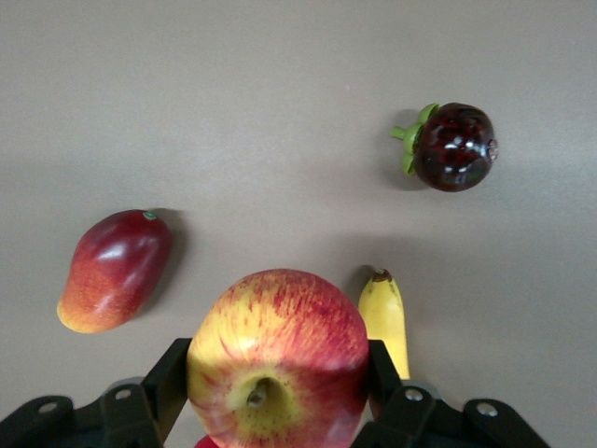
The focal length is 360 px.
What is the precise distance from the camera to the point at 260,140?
299 mm

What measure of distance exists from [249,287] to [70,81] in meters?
0.286

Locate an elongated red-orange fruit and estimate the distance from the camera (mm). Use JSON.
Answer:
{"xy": [114, 269], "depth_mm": 268}

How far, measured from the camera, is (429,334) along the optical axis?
0.313 m

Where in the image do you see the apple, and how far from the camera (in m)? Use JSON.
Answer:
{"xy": [278, 359], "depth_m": 0.120}

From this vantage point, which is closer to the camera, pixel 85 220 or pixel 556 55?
pixel 556 55

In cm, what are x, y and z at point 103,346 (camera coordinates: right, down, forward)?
(-18.9, 11.3, 34.1)

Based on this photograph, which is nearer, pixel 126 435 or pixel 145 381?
pixel 126 435

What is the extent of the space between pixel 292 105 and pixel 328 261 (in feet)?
0.436

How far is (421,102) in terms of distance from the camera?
284 mm

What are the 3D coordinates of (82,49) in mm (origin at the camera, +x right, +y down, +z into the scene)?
(-183, -150, 300)

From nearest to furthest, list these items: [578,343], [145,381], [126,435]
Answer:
1. [126,435]
2. [145,381]
3. [578,343]

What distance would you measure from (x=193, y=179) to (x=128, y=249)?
0.079 metres

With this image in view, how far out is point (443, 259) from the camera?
302 mm

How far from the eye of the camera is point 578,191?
285 millimetres

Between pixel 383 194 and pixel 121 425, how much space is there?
24.9 cm

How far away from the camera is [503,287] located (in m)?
0.302

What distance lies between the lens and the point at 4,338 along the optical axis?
348mm

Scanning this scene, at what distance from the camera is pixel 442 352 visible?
1.033 feet
